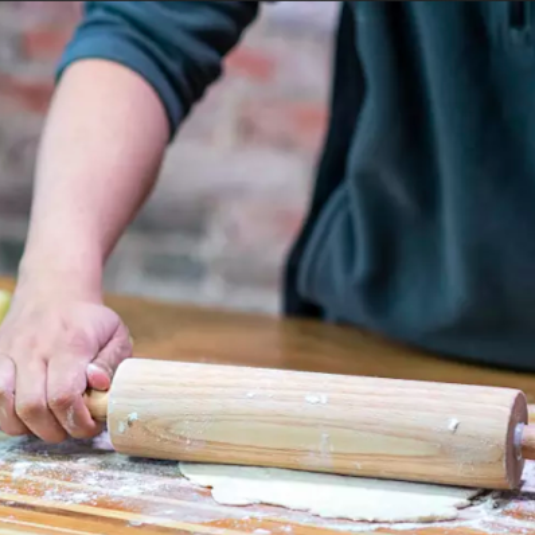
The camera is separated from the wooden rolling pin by 4.3 ft.
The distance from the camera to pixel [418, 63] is 5.3 ft.
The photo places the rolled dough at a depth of 4.2 ft.
